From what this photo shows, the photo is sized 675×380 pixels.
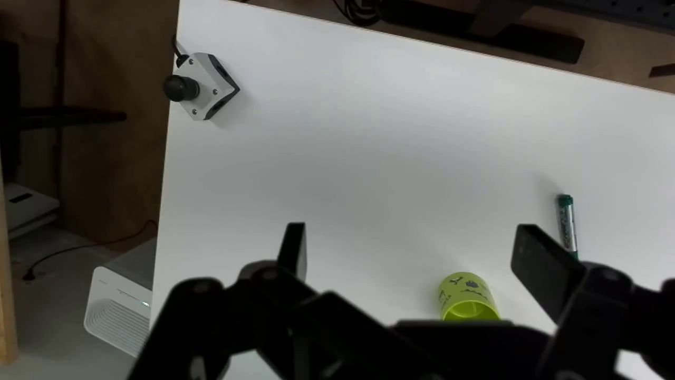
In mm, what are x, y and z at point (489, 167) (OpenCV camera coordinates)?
(231, -38, 597)

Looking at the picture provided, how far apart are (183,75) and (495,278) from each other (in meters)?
0.596

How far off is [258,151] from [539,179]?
453 mm

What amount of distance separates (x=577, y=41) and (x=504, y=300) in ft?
3.044

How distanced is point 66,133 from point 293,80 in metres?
1.602

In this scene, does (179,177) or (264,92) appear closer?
(264,92)

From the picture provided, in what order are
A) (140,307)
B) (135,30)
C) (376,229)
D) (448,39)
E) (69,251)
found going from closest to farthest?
(376,229) → (140,307) → (448,39) → (135,30) → (69,251)

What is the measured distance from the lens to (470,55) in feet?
1.861

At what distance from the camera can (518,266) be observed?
15.6 centimetres

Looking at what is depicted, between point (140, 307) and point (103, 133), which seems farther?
point (103, 133)

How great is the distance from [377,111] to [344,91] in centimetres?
6.2

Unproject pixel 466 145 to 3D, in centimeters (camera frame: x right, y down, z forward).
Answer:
(19.6, -7.2, 59.6)

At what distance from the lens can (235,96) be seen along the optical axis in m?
0.651

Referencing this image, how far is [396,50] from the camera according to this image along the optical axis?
0.585 meters

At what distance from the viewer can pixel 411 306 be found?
2.229 feet

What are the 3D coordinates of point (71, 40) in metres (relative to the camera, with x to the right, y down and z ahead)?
(-1.118, -0.631, 1.620)

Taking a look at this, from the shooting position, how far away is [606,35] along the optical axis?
3.874 feet

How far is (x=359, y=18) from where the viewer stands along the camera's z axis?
1284mm

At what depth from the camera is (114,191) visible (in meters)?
1.756

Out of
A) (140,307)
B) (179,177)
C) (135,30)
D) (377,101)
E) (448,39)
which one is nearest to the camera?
(377,101)

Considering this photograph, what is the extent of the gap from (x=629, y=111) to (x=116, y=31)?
1.744 metres

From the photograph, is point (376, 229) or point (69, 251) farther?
point (69, 251)

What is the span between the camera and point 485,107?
0.579 m
